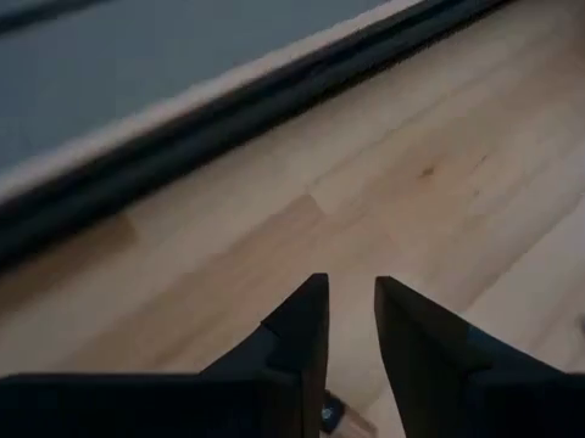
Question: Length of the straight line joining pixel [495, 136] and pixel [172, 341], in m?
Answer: 0.204 metres

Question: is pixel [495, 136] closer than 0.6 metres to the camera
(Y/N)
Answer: Y

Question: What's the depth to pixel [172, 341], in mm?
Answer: 162 millimetres

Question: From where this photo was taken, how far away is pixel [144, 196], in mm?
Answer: 181 millimetres

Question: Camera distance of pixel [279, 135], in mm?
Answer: 203 millimetres

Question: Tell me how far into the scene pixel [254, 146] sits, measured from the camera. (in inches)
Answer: 7.8 inches

